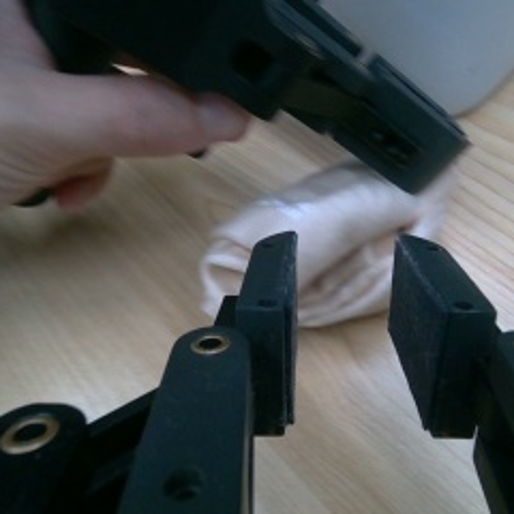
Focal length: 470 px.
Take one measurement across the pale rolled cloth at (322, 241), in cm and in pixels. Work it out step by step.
Actual span ≈ 5.2 cm
Endpoints: (312, 325), (331, 168)
Span in pixels = √((331 − 312)² + (325 − 168)²) = 158 px
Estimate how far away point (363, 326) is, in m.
0.156
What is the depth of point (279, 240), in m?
0.098
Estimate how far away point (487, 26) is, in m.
0.176
